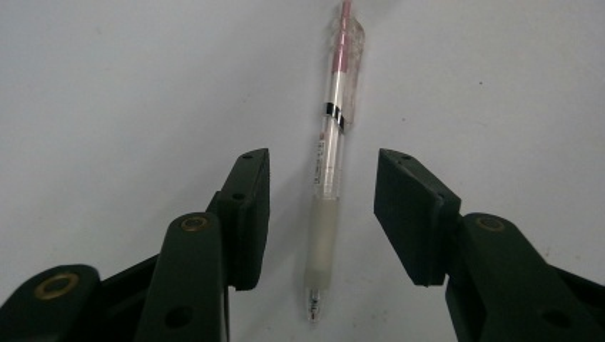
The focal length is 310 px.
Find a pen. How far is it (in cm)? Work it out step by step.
Location: (331, 171)
Endpoints: (317, 158), (341, 161)
Apparent size = sqrt((341 - 317)^2 + (161 - 158)^2) = 24 px
Physical size ≈ 1.1 cm
Distance = focal length * physical size / apparent size = 310 * 1.1 / 24 = 14.2 cm
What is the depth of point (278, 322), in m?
0.139
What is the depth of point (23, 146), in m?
0.143
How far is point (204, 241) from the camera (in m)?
0.066
